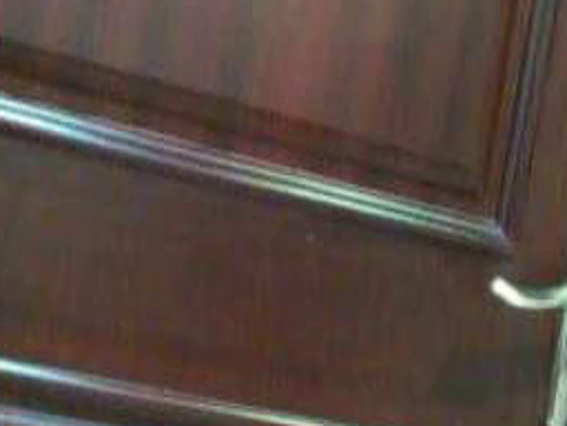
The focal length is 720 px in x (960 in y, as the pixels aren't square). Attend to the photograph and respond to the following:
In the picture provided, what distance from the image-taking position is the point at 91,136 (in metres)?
0.530

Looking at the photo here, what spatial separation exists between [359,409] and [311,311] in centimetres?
7.1

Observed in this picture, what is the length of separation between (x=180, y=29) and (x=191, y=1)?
17 mm

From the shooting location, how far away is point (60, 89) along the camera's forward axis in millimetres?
527

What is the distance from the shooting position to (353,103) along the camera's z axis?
54.9 cm

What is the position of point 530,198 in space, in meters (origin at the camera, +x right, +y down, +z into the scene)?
(0.200, -0.009, 0.567)

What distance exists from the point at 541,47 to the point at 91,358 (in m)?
0.388

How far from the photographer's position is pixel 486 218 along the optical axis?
1.852ft

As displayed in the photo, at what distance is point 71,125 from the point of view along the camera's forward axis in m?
0.528

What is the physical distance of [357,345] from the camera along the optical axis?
56.0cm

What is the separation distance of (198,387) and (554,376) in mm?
288

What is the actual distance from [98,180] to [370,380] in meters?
0.234

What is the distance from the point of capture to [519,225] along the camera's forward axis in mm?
567

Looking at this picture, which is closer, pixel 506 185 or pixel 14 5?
pixel 14 5

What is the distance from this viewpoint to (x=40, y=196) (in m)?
0.529

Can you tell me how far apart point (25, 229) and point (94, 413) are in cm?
11.2

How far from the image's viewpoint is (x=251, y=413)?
55.6 centimetres

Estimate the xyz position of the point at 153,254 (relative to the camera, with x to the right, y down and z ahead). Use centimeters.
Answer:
(-9.3, 2.3, 54.0)

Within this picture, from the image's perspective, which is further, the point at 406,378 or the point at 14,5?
the point at 406,378

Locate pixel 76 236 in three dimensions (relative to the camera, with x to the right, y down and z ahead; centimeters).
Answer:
(-14.7, 1.3, 53.4)
